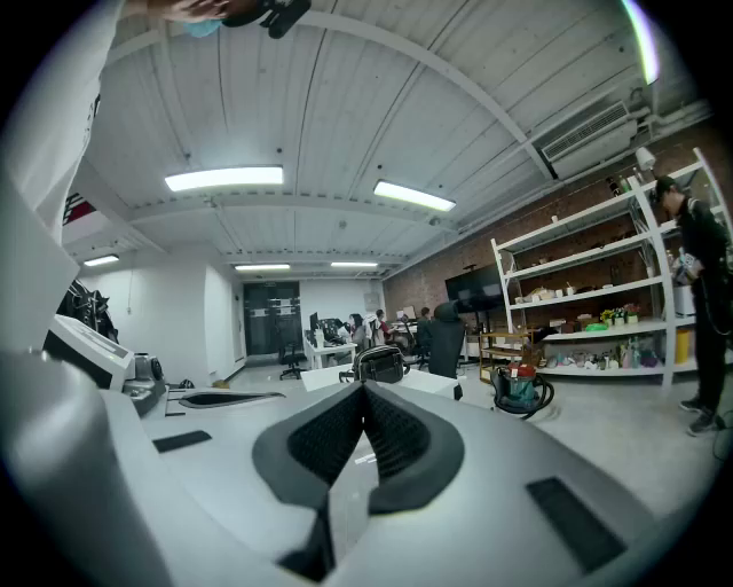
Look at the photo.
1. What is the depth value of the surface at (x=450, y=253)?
The depth is 3.58 metres.
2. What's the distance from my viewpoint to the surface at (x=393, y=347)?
Close to 0.83 metres.
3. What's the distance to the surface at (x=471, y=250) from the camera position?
The surface at (x=471, y=250) sits about 3.09 metres away.
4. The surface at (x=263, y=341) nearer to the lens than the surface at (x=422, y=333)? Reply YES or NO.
NO
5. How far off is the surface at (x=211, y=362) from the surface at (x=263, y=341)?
I get 2.11 metres.
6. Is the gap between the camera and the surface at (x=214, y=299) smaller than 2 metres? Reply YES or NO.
NO
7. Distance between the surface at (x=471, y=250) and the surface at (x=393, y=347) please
Roughly 3.23 metres in a straight line.
